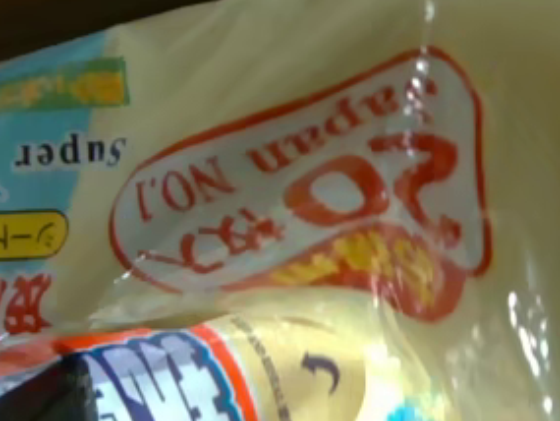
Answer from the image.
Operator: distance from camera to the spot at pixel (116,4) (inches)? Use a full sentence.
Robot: Looking through the camera, the spot at pixel (116,4) is about 3.6 inches away.
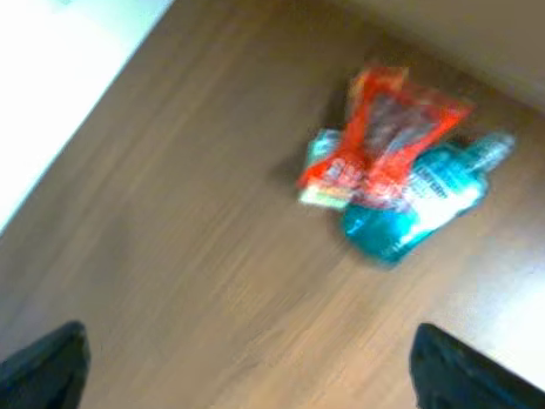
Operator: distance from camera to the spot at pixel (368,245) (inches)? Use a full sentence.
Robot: Looking through the camera, the spot at pixel (368,245) is about 16.3 inches away.
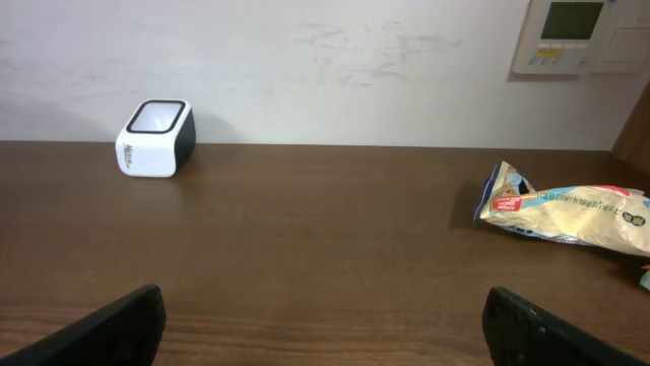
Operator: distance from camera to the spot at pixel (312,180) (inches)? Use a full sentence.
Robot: Looking through the camera, the spot at pixel (312,180) is about 20.3 inches away.
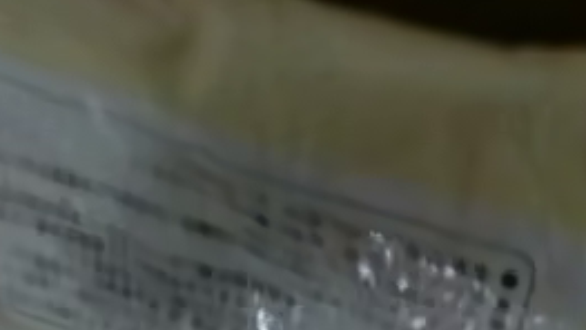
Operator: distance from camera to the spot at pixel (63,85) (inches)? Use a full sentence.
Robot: Looking through the camera, the spot at pixel (63,85) is about 3.7 inches away.
